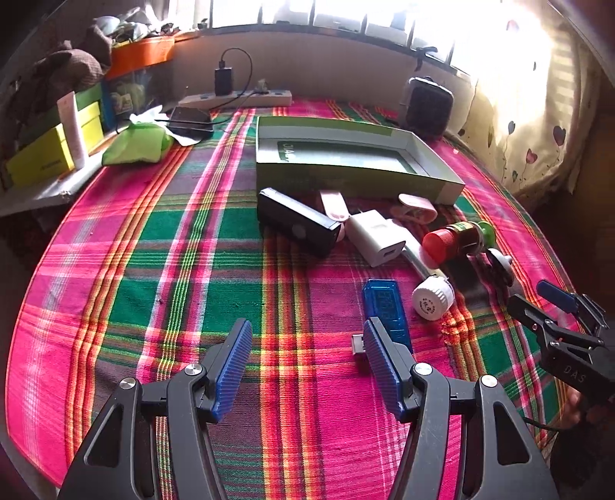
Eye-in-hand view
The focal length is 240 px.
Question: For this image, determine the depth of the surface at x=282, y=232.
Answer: 18.0 centimetres

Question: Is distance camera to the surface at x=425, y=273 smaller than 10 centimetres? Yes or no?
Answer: no

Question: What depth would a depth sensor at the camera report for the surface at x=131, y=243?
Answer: 16.2 centimetres

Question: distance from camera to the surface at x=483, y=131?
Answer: 49.7 centimetres

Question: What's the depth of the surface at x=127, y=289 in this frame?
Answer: 13.6 centimetres

